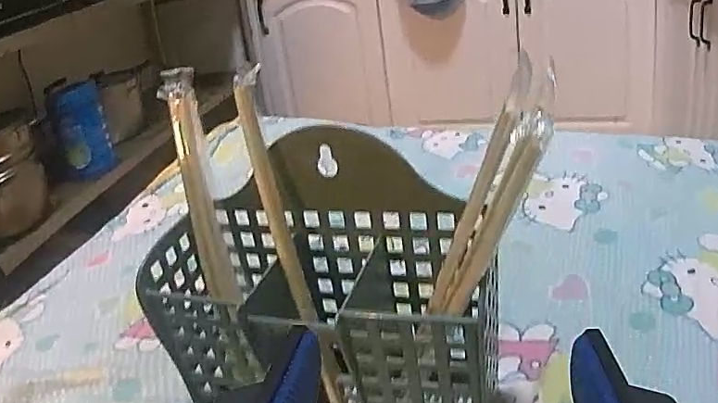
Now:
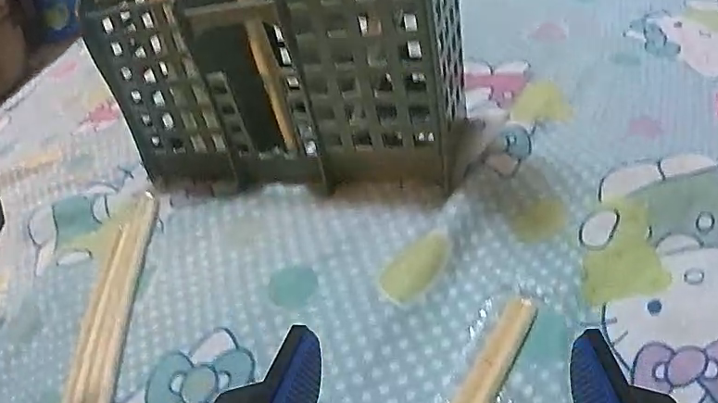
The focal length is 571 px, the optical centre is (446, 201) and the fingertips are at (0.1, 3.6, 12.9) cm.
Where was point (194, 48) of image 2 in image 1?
[256, 346]
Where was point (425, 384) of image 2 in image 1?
out of view
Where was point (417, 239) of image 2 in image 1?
out of view
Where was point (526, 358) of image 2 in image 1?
out of view
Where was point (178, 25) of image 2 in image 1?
[241, 325]
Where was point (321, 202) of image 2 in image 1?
out of view
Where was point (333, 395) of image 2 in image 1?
out of view
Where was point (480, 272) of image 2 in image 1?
out of view
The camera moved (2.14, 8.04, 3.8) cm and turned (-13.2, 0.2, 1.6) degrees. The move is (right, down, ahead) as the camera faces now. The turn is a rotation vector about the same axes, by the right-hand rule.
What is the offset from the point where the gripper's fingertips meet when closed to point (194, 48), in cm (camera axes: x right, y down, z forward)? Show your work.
Match in image 1: (256, 346)
Lens distortion: too large to triangulate
Estimated depth ≈ 23.0 cm
Right of the camera ≈ -11.2 cm
Down from the camera ≈ -6.8 cm
Offset = (right, down, depth) - fingertips = (-11.2, -6.8, 23.0) - (0.1, 3.6, 12.9) = (-11.3, -10.4, 10.1) cm
Is that point where the fingertips would close? no
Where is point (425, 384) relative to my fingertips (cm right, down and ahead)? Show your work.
Match in image 1: out of view, so can't triangulate
Estimated depth ≈ 18.7 cm
Right of the camera ≈ -0.7 cm
Down from the camera ≈ 6.2 cm
Offset = (right, down, depth) - fingertips = (-0.7, 6.2, 18.7) - (0.1, 3.6, 12.9) = (-0.8, 2.6, 5.8) cm
Is that point where the fingertips would close? no
